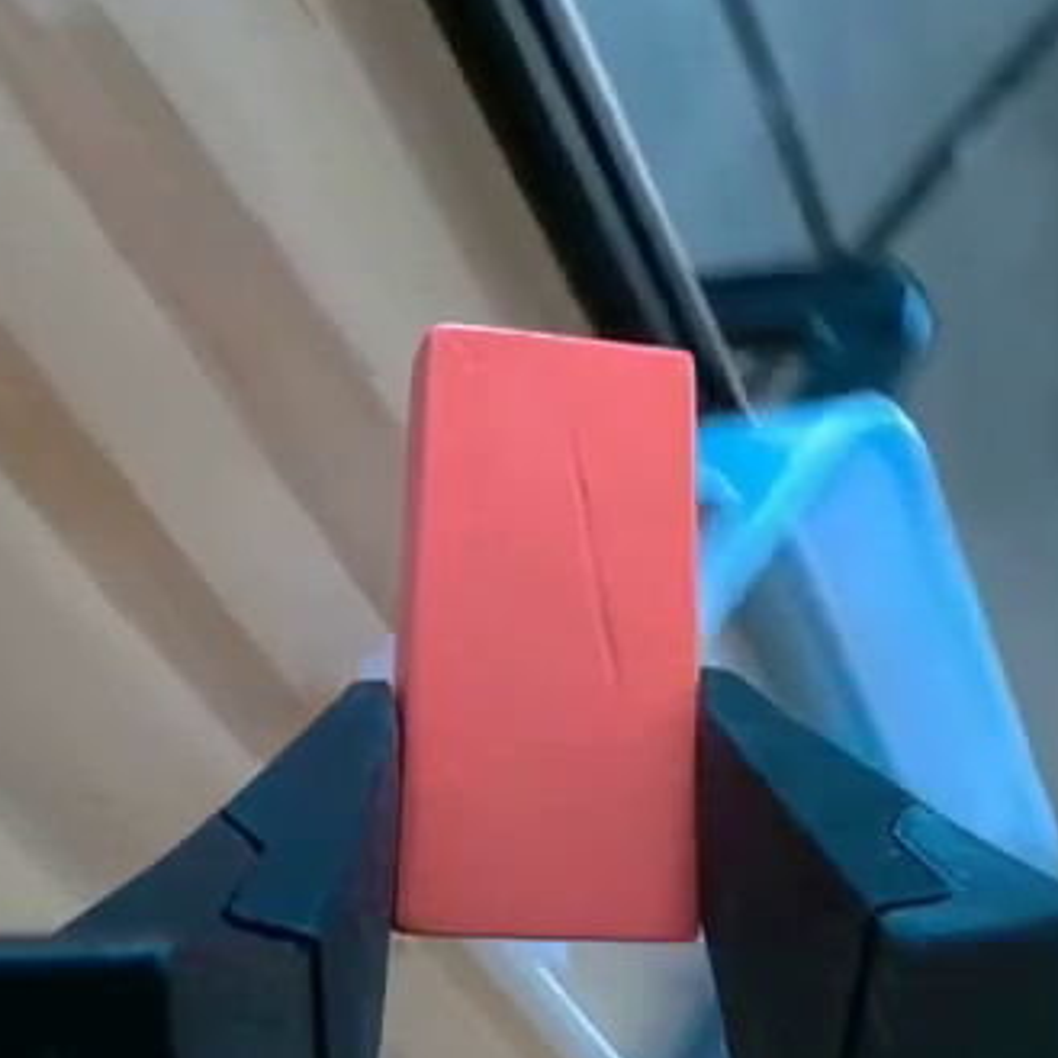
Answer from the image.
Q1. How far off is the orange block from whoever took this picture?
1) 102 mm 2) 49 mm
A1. 1)

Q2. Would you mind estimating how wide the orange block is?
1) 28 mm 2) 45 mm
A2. 1)

